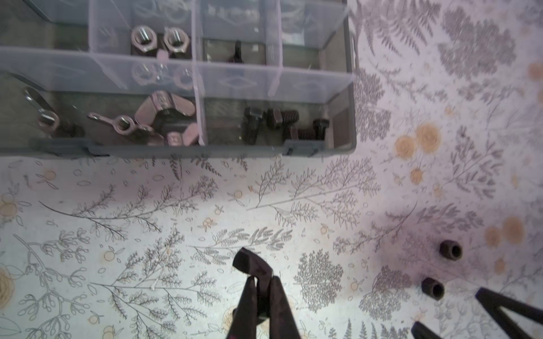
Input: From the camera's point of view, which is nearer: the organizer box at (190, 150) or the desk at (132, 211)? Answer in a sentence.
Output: Between the organizer box at (190, 150) and the desk at (132, 211), the lens is nearest to the organizer box.
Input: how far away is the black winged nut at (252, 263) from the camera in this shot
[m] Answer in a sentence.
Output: The estimated depth of the black winged nut at (252, 263) from the camera is 0.10 metres.
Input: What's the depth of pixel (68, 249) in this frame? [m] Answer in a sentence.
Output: From the viewpoint of this photo, pixel (68, 249) is 0.18 metres away.
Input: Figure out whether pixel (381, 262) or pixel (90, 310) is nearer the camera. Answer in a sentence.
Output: Measured from the camera, the closer of pixel (90, 310) and pixel (381, 262) is pixel (90, 310).
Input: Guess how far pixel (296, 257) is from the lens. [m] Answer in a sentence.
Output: From the lens, pixel (296, 257) is about 0.22 metres away.
